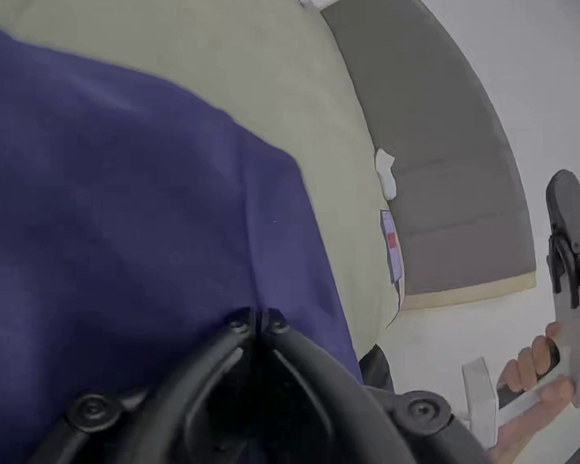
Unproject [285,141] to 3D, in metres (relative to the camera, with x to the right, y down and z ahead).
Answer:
(-0.003, -0.093, 0.232)

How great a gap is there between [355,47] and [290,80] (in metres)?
0.58

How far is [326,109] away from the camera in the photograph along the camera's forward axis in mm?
358

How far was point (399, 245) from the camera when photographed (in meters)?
0.58

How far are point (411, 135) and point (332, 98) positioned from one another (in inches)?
11.05

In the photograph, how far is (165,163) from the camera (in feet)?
0.35

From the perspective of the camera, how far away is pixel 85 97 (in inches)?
2.82

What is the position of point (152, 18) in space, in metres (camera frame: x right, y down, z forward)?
(-0.105, -0.169, 0.112)

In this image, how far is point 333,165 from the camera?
324 mm

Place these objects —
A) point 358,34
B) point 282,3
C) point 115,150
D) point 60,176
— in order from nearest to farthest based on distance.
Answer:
point 60,176 → point 115,150 → point 282,3 → point 358,34

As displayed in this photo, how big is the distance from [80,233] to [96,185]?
23 millimetres

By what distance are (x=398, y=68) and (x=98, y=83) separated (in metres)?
0.75

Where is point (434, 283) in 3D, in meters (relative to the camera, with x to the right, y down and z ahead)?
(0.364, 0.135, 0.525)

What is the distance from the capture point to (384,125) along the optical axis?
0.59 meters

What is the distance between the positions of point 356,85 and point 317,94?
40.7 cm

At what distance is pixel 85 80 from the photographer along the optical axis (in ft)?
0.23

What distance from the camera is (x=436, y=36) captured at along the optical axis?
0.46 meters

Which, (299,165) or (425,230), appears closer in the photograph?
(299,165)

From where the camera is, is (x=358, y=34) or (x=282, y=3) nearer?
(x=282, y=3)

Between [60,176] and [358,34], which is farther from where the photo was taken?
[358,34]

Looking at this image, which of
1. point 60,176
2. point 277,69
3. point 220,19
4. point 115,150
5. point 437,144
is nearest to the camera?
point 60,176

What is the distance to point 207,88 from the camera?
6.07 inches

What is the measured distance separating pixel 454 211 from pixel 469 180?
88mm
